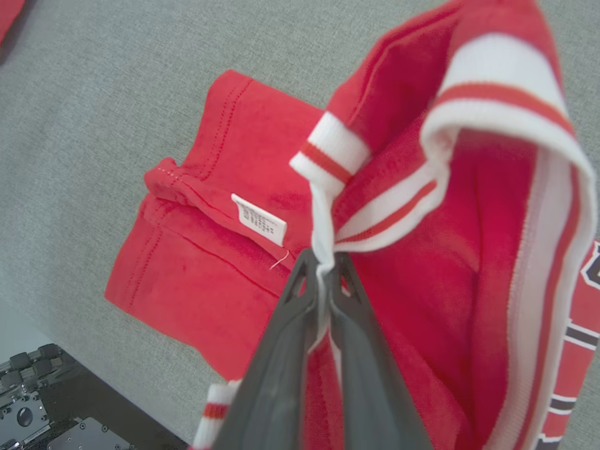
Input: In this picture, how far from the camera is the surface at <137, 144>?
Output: 8.1 inches.
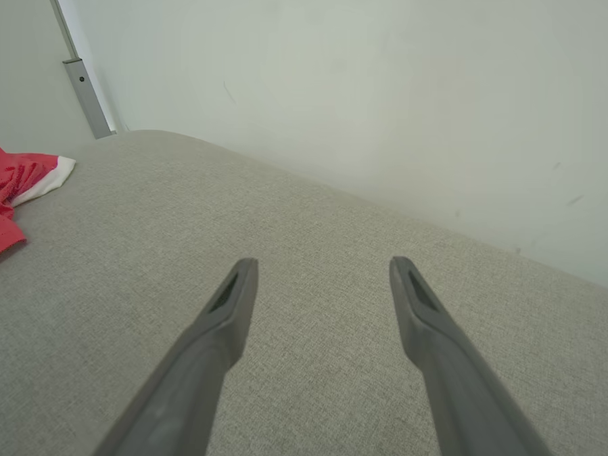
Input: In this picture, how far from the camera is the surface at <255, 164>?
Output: 16.4 inches.
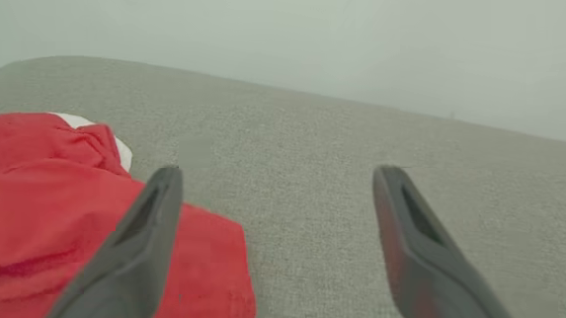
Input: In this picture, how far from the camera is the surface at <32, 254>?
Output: 8.9 inches.
